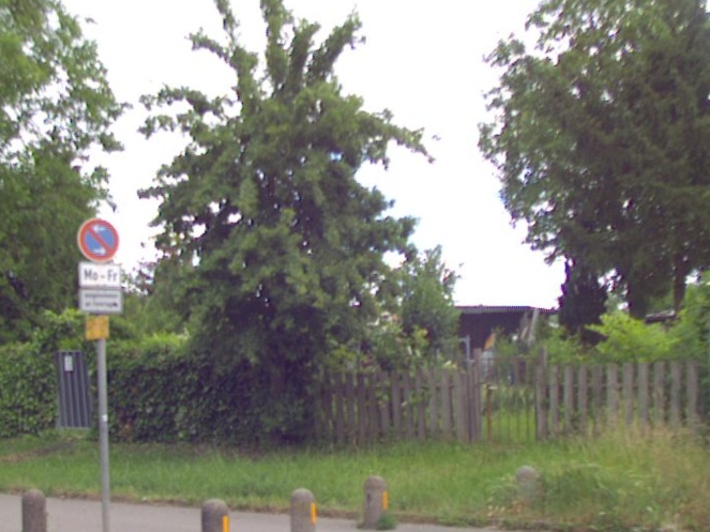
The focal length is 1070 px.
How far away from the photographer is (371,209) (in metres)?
18.9

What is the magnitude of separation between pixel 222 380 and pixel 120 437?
456 centimetres

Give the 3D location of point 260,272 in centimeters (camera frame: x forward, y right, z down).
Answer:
(1731, -154, 10)

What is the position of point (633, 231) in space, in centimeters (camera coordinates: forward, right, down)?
(3154, 763, -83)

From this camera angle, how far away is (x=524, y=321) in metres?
40.9

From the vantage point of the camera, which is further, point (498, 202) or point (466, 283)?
point (466, 283)

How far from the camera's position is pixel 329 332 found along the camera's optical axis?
18067mm

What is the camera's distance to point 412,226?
1923 cm

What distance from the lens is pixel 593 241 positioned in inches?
1192

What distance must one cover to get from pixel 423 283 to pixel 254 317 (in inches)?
163

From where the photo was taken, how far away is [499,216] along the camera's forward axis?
39.1 m

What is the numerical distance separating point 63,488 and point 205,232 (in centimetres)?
612

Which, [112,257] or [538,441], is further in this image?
[112,257]

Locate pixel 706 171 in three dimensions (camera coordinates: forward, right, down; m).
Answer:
(29.32, 8.82, -2.22)

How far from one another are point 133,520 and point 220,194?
681cm

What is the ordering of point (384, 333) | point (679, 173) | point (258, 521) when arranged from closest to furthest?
point (258, 521) → point (384, 333) → point (679, 173)

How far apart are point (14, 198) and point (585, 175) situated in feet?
50.8

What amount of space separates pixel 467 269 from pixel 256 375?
29942mm

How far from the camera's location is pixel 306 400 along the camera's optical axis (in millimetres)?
19705

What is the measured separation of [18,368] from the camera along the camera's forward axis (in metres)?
23.1

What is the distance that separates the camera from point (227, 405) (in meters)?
20.3

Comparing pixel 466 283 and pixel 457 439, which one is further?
pixel 466 283

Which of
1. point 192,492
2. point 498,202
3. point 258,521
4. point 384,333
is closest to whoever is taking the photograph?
point 258,521
